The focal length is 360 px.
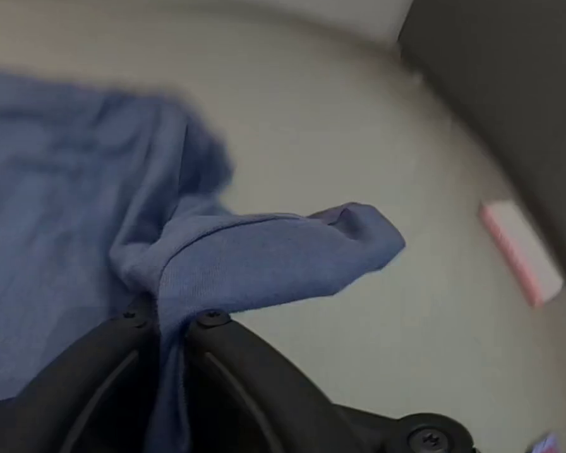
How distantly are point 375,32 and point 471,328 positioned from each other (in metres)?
1.120

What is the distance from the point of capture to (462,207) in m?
0.606

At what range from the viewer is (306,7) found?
1065 mm

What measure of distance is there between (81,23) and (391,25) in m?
1.087

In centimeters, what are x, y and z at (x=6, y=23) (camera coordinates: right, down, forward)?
(-50.9, -37.2, 45.1)

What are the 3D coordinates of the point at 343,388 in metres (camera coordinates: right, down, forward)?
(0.062, 0.149, 0.319)

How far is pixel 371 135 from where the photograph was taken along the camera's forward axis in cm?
64.0

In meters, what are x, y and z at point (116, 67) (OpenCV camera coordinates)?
(-0.259, -0.251, 0.485)

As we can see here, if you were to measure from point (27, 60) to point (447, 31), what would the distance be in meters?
1.106

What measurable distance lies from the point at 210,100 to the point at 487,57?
2.534 feet

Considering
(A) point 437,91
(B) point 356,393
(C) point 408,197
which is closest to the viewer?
(B) point 356,393

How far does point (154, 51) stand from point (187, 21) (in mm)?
203

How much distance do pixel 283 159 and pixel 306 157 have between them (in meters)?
0.039

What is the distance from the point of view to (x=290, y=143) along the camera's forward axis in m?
0.524

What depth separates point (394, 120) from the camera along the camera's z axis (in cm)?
72.5

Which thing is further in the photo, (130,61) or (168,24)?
(168,24)

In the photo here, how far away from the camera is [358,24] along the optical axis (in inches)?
45.19

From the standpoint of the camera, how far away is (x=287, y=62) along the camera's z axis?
718 millimetres

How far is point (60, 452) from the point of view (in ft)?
0.154

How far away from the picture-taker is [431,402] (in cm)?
34.4

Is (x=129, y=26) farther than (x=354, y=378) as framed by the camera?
Yes

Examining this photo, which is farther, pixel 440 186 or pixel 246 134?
pixel 440 186

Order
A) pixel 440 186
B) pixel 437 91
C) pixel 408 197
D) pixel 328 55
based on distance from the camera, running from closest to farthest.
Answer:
pixel 408 197 < pixel 440 186 < pixel 328 55 < pixel 437 91
